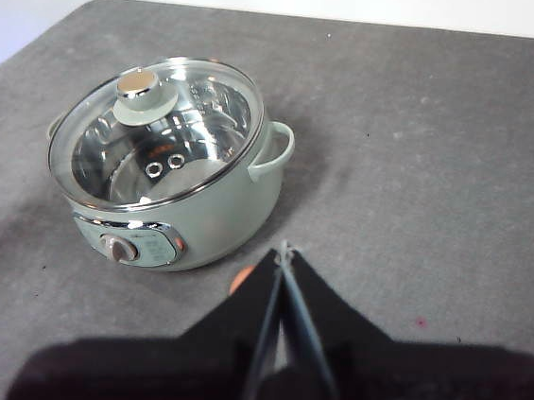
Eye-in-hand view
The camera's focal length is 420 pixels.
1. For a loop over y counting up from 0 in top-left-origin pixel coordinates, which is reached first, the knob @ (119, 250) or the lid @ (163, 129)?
the lid
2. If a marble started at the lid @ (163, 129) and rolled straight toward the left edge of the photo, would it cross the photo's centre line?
no
